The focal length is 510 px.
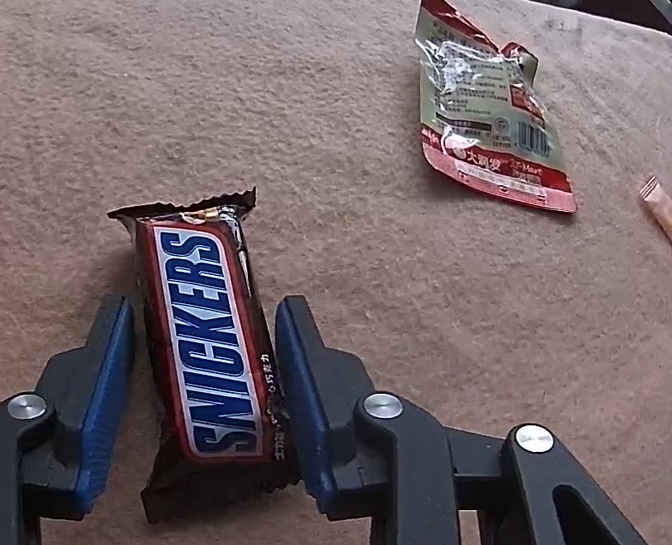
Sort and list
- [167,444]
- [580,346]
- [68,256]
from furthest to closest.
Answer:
1. [580,346]
2. [68,256]
3. [167,444]

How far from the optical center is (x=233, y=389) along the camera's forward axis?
0.105 m

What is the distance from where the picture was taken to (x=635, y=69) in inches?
12.02

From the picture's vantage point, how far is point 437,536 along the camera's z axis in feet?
0.200

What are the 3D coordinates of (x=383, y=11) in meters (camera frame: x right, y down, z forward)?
(0.029, -0.125, 0.227)

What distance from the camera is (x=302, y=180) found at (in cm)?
16.0

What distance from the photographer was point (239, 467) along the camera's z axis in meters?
0.102

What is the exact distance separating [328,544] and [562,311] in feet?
0.367

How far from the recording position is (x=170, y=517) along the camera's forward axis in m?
0.103

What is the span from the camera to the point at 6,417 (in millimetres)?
69

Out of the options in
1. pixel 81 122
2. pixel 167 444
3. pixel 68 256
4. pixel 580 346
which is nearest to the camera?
pixel 167 444

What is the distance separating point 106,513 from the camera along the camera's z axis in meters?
0.098

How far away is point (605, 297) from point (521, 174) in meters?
0.061

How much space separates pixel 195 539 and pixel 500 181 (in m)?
0.160

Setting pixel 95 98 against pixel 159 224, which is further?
pixel 95 98

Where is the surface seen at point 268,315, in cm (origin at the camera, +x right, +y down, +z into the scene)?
(-1.8, 1.1, 13.6)

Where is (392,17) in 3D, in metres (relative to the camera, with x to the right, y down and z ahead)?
(0.033, -0.120, 0.227)

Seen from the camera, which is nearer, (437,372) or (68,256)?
(68,256)

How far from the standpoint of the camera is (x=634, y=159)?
0.789 feet

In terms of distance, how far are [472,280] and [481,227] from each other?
0.075ft

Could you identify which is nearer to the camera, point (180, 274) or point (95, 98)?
point (180, 274)

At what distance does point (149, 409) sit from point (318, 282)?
0.192 feet

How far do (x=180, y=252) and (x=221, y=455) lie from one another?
4.7 centimetres
